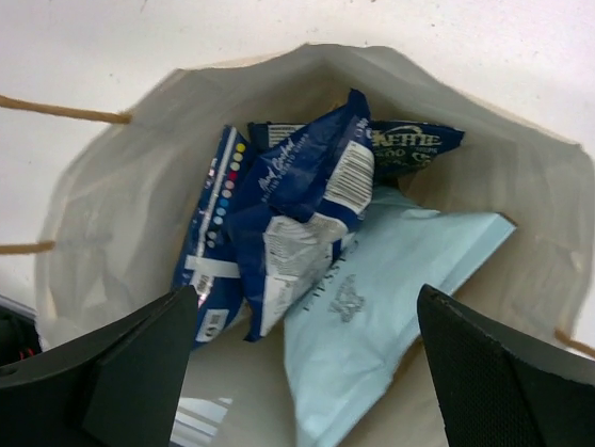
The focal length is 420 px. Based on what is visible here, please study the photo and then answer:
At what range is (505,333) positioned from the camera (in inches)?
3.71

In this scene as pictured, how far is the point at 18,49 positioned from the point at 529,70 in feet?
2.030

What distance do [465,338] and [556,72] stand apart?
0.450m

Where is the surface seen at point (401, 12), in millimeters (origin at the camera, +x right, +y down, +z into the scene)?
(114, -232, 461)

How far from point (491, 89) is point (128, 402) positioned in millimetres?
471

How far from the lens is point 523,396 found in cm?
7.2

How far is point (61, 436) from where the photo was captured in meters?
0.068

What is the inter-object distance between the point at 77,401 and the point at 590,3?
555 mm

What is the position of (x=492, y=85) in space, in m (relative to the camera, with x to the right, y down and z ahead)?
(0.210, -0.148, 0.448)

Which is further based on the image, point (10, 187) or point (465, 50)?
point (10, 187)

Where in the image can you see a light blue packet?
(385, 292)

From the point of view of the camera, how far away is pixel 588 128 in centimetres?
43.3

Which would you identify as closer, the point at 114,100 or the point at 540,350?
the point at 540,350

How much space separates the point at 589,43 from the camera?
1.405ft

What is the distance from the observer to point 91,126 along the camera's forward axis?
53.6 centimetres

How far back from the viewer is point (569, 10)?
16.93 inches

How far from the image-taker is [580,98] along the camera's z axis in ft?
1.419
